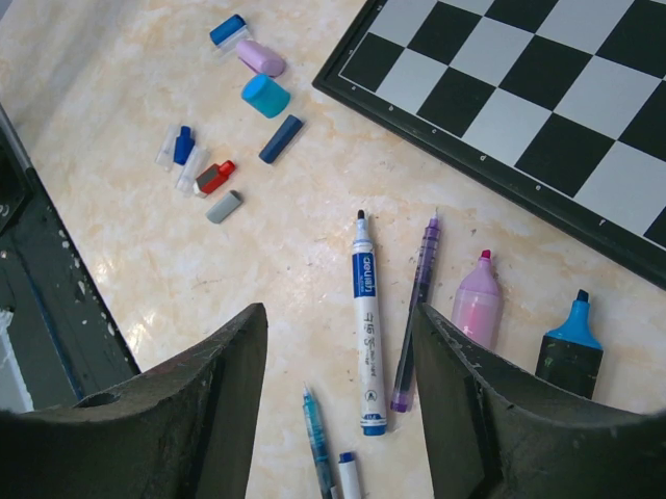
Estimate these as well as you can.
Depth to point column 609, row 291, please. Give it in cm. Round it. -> 22 cm
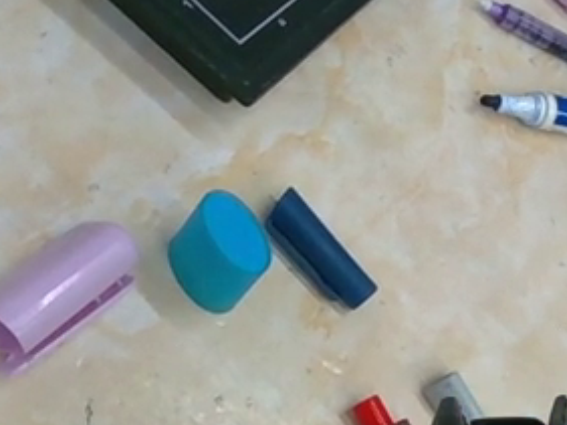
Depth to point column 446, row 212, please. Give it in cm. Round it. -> 31 cm
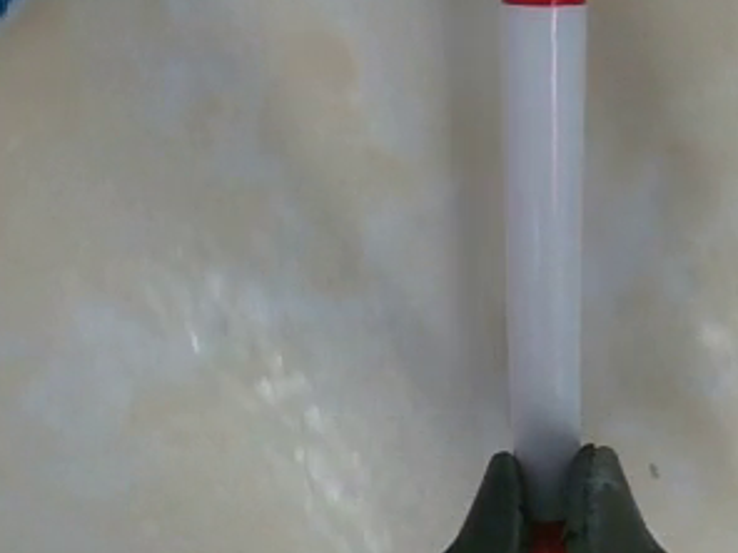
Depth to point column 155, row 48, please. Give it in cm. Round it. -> 15 cm
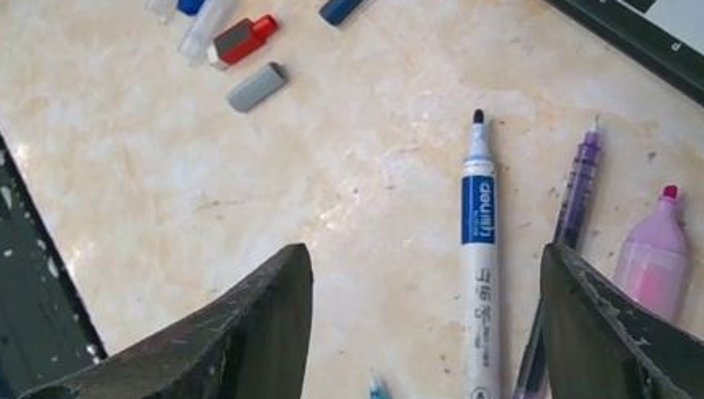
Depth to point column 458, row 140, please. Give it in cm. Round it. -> 31 cm
